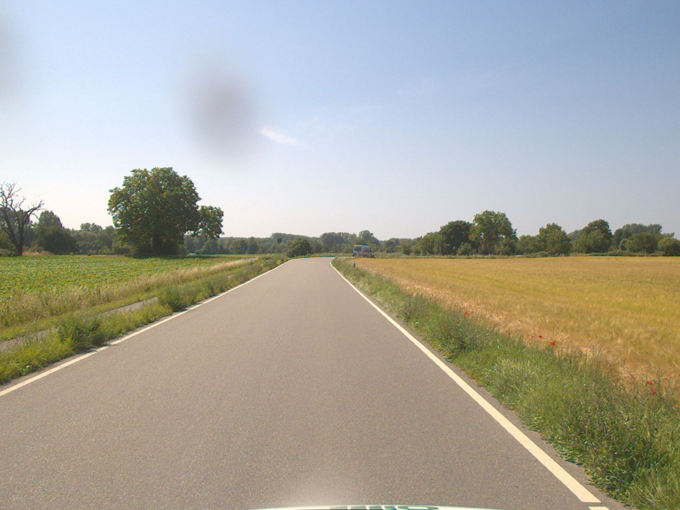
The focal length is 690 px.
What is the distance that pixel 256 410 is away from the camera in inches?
271

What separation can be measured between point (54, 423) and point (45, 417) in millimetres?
263

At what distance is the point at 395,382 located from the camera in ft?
27.3

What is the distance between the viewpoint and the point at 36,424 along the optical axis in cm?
641

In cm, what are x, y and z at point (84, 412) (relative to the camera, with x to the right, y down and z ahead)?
(-256, 151, 692)

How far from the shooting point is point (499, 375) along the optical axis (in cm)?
801

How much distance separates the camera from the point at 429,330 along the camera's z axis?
42.1ft

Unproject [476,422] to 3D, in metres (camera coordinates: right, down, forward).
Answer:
(1.26, 1.48, 6.34)

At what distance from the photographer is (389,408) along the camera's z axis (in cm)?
689

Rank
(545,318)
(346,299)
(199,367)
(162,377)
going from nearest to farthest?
(162,377) < (199,367) < (545,318) < (346,299)

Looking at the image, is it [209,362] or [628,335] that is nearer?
[209,362]

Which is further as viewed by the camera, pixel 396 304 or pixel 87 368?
pixel 396 304

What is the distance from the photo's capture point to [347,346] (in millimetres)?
11432

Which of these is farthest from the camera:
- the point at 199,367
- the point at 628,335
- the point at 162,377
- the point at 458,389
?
the point at 628,335

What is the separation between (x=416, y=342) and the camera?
39.5ft

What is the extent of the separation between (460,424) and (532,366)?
1939 millimetres

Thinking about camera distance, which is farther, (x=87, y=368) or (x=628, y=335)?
(x=628, y=335)

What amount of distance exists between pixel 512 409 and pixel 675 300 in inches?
866

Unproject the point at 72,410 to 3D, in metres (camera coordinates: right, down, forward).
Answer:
(-2.68, 1.49, 6.92)

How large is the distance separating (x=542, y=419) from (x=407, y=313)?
9.13 m

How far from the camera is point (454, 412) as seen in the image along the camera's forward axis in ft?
22.2

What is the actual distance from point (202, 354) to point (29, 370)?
97.9 inches

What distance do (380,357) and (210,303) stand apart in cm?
1220
